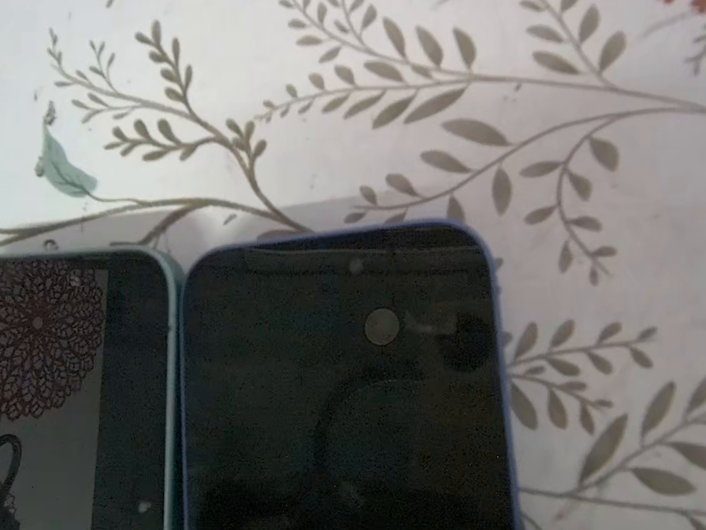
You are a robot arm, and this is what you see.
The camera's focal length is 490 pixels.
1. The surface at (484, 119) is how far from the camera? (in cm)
roughly 11 centimetres
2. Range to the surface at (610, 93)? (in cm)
roughly 11 centimetres
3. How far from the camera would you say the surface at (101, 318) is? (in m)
roughly 0.12 metres
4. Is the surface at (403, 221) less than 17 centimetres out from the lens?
yes
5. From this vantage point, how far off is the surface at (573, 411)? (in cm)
roughly 10 centimetres
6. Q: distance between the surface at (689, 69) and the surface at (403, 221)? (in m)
roughly 0.07 metres
